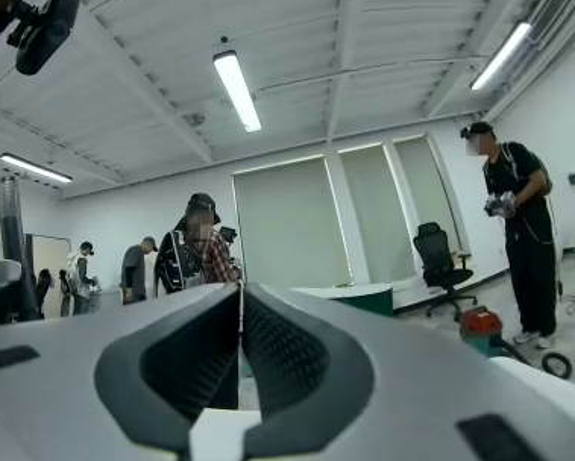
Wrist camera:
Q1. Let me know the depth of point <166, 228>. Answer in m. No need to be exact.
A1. About 3.4m

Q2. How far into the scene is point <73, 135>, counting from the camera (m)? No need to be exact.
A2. About 2.0m

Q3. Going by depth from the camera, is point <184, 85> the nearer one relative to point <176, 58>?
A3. No

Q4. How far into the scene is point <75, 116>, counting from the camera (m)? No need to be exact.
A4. About 1.7m

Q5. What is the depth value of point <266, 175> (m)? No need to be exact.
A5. About 3.6m

